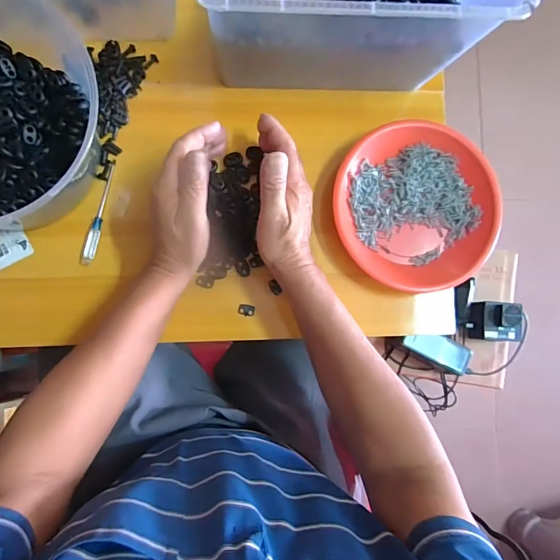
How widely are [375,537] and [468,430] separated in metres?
0.865

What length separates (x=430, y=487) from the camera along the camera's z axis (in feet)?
1.066

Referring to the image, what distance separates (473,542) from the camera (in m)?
0.271

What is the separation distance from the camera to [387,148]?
0.476 metres

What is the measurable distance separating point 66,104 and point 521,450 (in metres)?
1.998

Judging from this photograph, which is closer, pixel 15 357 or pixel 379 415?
pixel 379 415

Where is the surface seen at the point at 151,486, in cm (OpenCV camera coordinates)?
(-11.1, 17.7, 30.4)

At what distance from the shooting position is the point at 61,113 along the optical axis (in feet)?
1.297

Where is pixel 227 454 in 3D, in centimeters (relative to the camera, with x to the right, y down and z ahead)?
(-5.5, 17.8, 37.0)

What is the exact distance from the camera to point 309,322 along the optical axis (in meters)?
0.390

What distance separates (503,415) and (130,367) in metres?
1.833

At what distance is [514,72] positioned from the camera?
1647 mm

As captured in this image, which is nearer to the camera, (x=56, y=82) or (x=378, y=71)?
(x=56, y=82)

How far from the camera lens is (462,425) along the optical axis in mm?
1036

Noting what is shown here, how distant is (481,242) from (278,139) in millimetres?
267

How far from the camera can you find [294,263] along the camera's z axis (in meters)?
0.381

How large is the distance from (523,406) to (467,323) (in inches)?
50.19

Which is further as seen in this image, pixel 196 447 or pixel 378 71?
pixel 378 71

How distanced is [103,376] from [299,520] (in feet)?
0.696

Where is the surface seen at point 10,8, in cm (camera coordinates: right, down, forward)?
(-30.7, -30.4, 43.3)

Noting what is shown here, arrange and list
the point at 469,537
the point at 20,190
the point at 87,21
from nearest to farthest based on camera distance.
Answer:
the point at 469,537, the point at 20,190, the point at 87,21

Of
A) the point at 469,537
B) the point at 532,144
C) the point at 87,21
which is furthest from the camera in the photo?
the point at 532,144

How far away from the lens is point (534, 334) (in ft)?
5.539
